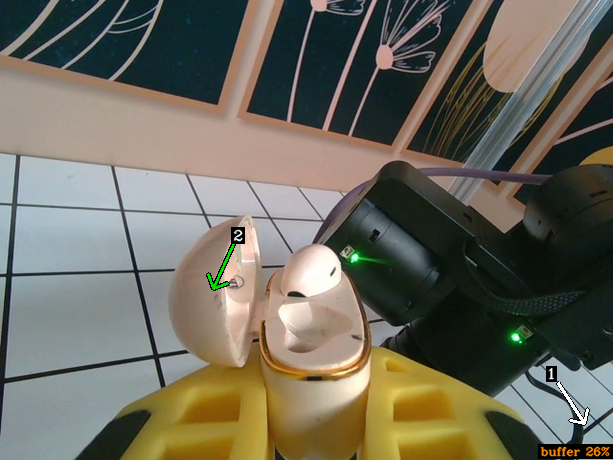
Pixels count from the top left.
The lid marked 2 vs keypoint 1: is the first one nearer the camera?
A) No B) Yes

B

